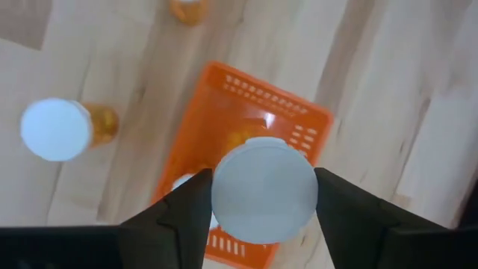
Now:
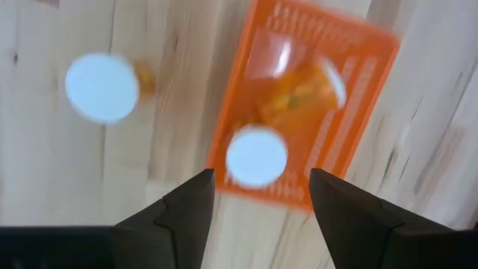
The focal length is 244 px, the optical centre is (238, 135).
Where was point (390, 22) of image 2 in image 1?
[337, 98]
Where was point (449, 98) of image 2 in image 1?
[393, 169]
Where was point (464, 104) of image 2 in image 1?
[406, 177]
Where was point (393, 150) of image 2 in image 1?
hidden
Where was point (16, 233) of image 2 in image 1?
on the gripper
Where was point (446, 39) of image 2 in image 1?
[386, 118]
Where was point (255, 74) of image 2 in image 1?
[213, 130]
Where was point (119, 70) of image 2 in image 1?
[75, 116]
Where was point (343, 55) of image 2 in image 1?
[293, 122]
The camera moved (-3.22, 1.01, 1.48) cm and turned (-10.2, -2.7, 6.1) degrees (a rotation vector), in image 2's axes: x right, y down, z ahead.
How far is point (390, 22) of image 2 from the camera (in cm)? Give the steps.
In image 1: (337, 98)
Lens distortion: small
Corrected for the turn = (337, 98) rotated by (10.2, 2.7, -6.1) degrees = (349, 39)
Disparity in x = 349 - 390 = -41 px
Pixels from centre = 349 - 238 = 111 px
Depth = (focal length · move right - pixels from centre · move ahead) / disparity = (244 · (-3.22) - 111 · 1.48) / (-41) = (-785.68 - 164.28) / (-41) = -949.96 / (-41) = 23.2 cm
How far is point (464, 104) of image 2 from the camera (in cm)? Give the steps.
In image 1: (406, 177)
Lens distortion: small
Corrected for the turn = (406, 177) rotated by (10.2, 2.7, -6.1) degrees = (423, 115)
Disparity in x = 423 - 464 = -41 px
Pixels from centre = 423 - 238 = 185 px
Depth = (focal length · move right - pixels from centre · move ahead) / disparity = (244 · (-3.22) - 185 · 1.48) / (-41) = (-785.68 - 273.8) / (-41) = -1059.48 / (-41) = 25.8 cm
